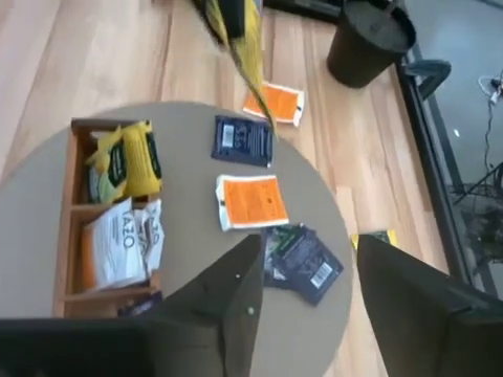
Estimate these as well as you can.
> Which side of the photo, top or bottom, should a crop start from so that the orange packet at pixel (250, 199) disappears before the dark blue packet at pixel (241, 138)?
bottom
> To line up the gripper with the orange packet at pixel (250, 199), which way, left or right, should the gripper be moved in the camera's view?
left
